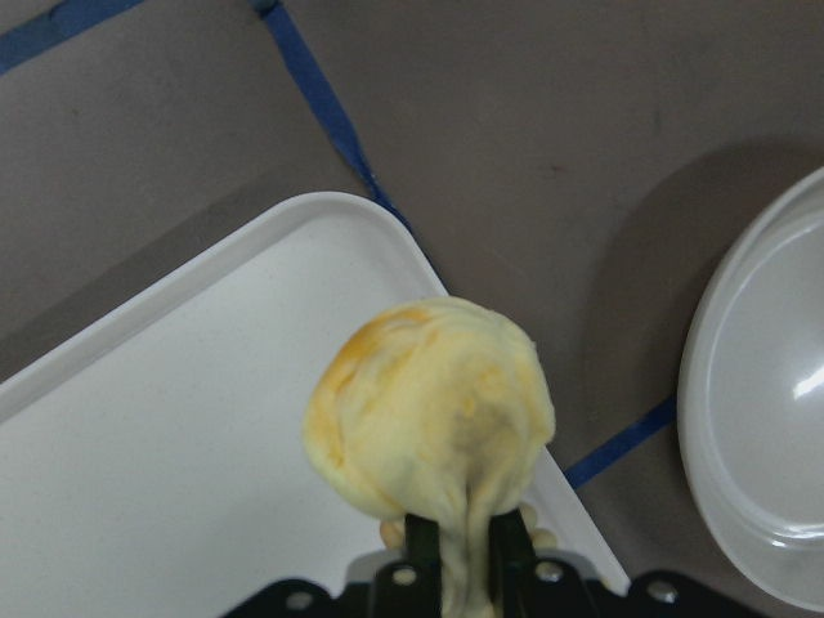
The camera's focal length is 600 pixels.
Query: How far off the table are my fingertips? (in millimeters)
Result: 72 millimetres.
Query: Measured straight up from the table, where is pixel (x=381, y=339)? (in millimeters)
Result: 59 millimetres.
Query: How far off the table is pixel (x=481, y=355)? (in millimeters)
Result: 73 millimetres.
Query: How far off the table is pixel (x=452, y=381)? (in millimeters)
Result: 75 millimetres.
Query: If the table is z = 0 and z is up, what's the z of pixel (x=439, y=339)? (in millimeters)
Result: 69 millimetres.
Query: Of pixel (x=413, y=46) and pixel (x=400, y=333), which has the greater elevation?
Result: Pixel (x=400, y=333).
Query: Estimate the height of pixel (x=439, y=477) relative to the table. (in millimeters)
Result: 84 millimetres.
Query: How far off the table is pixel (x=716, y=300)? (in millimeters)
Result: 18 millimetres.
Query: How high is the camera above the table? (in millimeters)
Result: 219 millimetres.
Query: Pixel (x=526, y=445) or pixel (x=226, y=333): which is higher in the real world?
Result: Pixel (x=526, y=445).
